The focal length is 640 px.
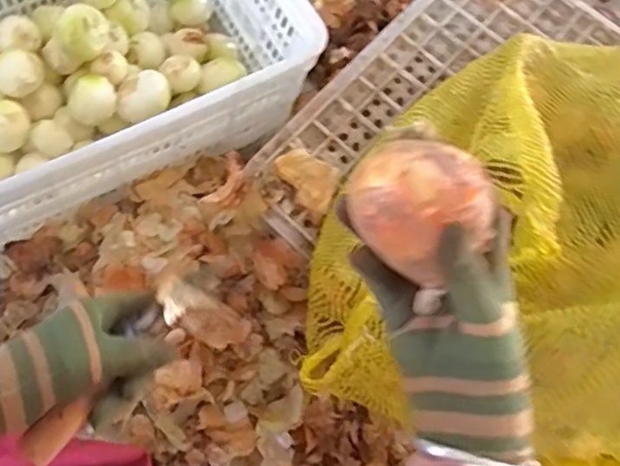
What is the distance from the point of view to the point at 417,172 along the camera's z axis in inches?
14.46

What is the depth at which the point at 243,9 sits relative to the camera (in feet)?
2.954

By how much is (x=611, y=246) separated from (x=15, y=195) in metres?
0.604

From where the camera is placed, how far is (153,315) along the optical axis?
0.458m

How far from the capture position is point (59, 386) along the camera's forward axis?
41.1cm

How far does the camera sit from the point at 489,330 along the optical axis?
367 mm

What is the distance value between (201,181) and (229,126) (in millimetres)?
89

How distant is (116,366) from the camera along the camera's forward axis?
0.426 m

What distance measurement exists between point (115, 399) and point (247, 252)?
34.1 cm

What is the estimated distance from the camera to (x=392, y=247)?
0.385 metres

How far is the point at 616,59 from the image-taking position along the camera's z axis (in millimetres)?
732

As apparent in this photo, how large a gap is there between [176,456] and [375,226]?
50.4 cm

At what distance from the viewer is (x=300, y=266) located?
2.387ft

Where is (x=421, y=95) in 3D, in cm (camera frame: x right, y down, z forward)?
(12.4, -16.5, 77.2)

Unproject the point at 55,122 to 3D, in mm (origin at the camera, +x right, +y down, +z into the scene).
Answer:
(-357, -153, 829)

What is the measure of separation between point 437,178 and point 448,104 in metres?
0.396

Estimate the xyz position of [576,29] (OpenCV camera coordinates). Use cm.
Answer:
(32.0, -25.6, 83.5)

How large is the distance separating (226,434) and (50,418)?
0.364m
